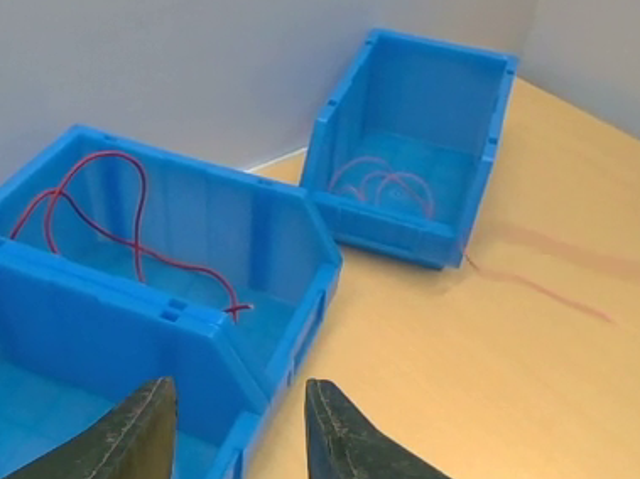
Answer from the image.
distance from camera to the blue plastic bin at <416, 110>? ~71.1 cm.
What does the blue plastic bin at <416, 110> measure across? ~14.8 cm.
